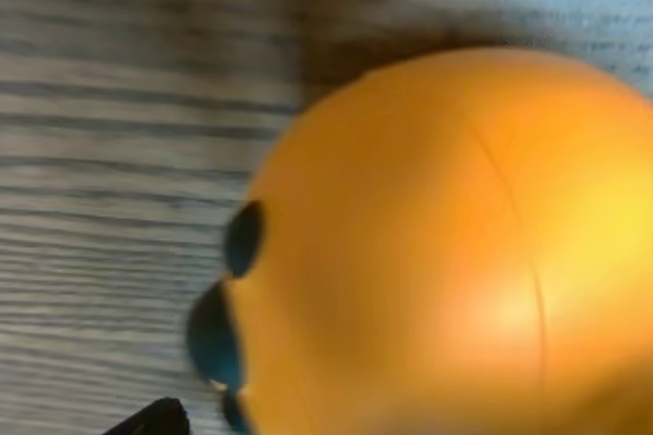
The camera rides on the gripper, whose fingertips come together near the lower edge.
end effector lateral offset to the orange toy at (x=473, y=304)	right 0.3 inches
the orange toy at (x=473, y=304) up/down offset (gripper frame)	up 1.6 inches
